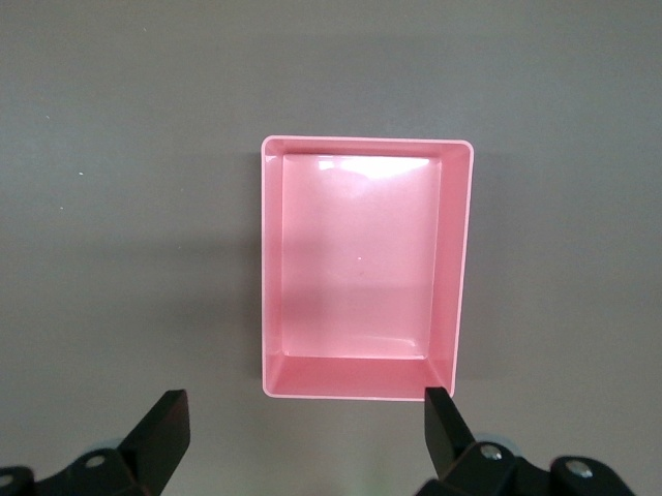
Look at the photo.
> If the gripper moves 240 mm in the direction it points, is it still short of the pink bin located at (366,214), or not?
yes
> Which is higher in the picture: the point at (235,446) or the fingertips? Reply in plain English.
In the picture, the fingertips appear higher than the point at (235,446).
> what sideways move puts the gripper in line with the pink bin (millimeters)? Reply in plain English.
That's 61 mm right.
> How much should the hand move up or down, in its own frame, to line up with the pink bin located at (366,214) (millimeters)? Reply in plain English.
You'd move 63 mm up.
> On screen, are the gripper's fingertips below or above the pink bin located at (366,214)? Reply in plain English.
The gripper's fingertips appear below the pink bin located at (366,214) in the picture.
